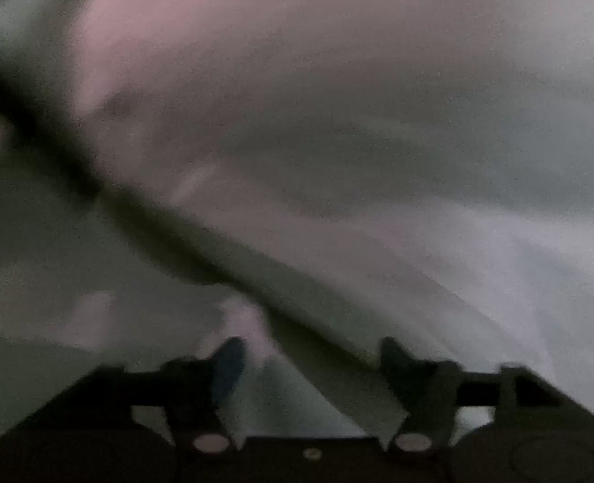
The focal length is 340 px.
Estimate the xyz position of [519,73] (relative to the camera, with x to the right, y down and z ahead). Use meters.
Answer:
(0.134, -0.105, 0.160)

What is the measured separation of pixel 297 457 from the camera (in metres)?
0.05

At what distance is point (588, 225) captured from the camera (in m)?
0.18

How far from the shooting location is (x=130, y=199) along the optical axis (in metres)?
0.23

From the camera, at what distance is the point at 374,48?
176 mm

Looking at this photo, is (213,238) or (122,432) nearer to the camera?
(122,432)

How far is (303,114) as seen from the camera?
0.20 m

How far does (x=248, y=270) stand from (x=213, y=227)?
39 millimetres

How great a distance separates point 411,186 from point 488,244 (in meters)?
0.07

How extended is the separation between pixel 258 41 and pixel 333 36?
47 millimetres

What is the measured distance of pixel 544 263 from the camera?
196 millimetres

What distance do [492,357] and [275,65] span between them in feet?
0.83

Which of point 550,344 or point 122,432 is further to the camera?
point 550,344

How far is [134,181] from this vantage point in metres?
0.23

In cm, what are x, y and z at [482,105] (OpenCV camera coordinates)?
(11.0, -8.4, 17.4)

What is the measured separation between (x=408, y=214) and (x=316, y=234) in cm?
6.0

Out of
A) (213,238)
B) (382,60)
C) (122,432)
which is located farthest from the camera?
(213,238)

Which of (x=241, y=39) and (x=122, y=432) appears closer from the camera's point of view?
(x=122, y=432)

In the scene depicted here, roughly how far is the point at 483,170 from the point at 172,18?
9.20 inches

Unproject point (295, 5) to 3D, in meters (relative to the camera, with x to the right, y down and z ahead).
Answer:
(-0.003, -0.147, 0.177)

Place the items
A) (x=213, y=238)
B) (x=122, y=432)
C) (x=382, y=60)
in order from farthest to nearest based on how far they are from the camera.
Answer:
1. (x=213, y=238)
2. (x=382, y=60)
3. (x=122, y=432)

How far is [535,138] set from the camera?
17.3 centimetres

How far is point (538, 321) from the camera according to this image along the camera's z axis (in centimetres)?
20.7
